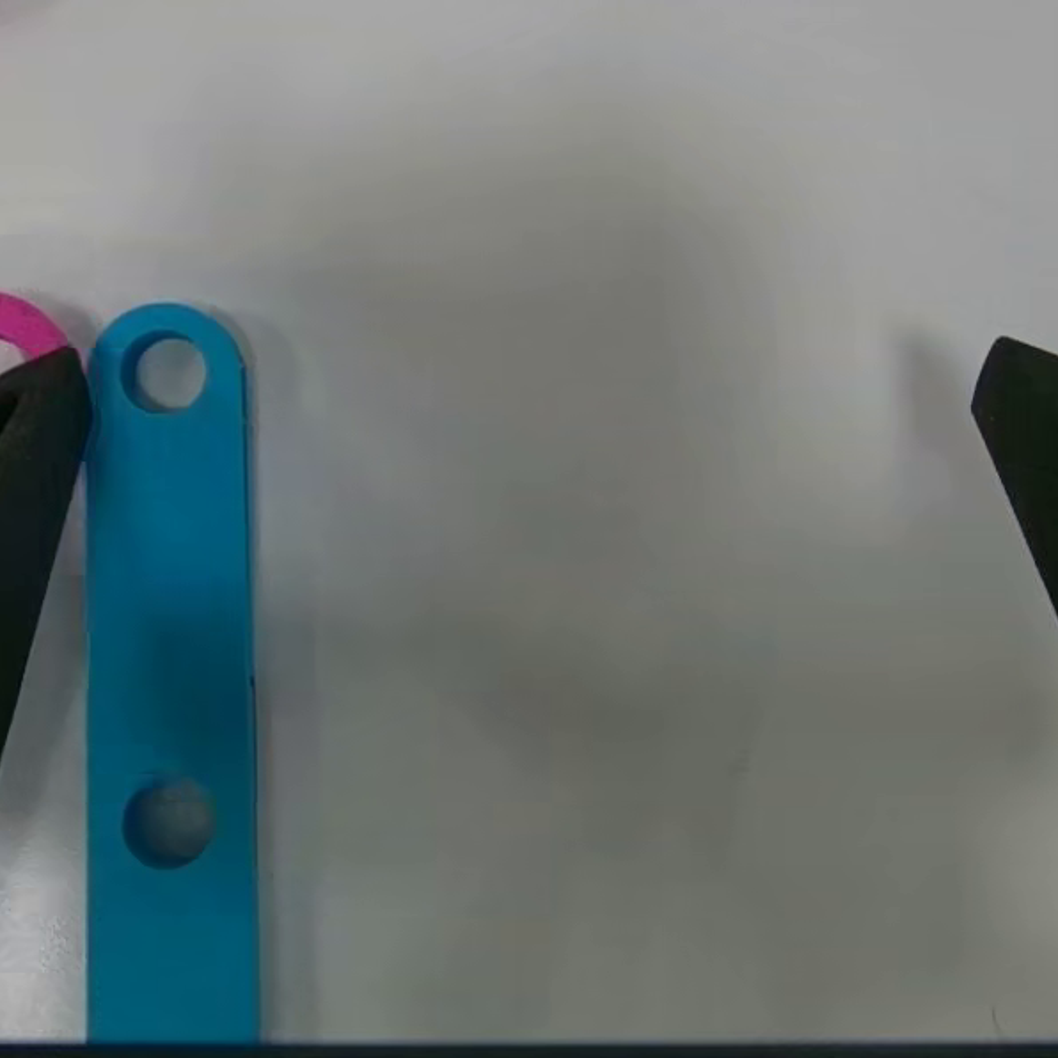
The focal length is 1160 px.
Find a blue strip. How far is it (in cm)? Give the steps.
Pixel: (173, 611)
Endpoints: (88, 674), (251, 673)
Size in pixels = √((251 − 88)² + (674 − 673)²) = 163 px
Physical size ≈ 1.8 cm
Distance = focal length × physical size ÷ size in pixels = 1160 × 1.8 ÷ 163 = 12.8 cm
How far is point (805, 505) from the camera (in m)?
0.151
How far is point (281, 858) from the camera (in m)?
0.135
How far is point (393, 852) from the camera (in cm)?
13.7
